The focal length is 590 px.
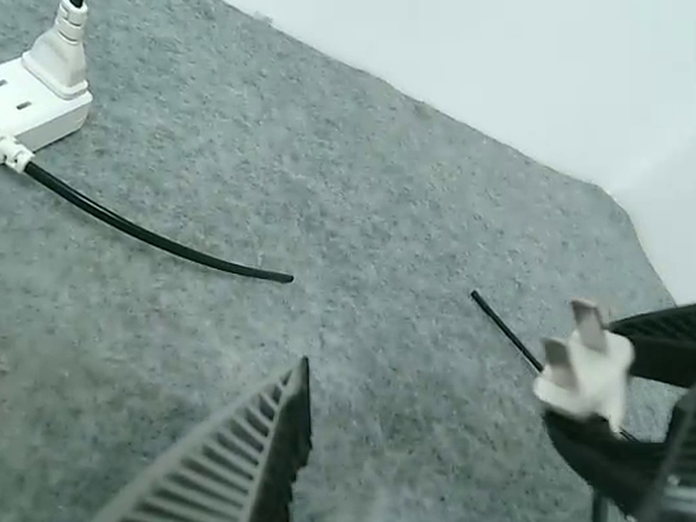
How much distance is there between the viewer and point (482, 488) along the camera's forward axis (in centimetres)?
29.0

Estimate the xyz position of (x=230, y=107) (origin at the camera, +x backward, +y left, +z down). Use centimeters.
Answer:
(-36.1, 7.0, -9.1)

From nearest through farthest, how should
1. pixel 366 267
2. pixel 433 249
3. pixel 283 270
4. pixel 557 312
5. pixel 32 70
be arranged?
pixel 32 70, pixel 283 270, pixel 366 267, pixel 433 249, pixel 557 312

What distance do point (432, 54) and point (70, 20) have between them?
1.148ft

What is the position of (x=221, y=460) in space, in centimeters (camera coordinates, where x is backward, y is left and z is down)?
(-9.1, 1.9, 3.0)

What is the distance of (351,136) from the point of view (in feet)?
1.414

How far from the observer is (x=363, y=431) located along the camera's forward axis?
0.266 meters

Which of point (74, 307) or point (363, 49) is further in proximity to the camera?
point (363, 49)

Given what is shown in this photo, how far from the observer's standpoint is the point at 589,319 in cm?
14.1

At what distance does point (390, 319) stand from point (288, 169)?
4.28 inches

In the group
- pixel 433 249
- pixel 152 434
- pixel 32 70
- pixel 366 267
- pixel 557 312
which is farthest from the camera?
pixel 557 312

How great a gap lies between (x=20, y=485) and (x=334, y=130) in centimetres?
30.5

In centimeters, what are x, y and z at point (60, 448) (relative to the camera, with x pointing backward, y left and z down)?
(-18.9, 9.0, 5.9)

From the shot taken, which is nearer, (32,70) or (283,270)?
(32,70)

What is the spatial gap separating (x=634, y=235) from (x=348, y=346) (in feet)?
1.808

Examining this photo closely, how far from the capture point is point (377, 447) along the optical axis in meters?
0.265

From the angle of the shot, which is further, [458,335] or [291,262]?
[458,335]

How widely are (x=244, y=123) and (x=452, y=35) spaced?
23.9 cm

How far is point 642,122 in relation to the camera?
65.3 centimetres

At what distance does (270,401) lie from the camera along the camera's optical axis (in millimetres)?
105

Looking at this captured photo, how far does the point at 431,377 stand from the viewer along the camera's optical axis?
1.043 feet

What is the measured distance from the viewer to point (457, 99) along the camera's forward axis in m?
0.564

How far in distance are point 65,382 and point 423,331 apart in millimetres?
194
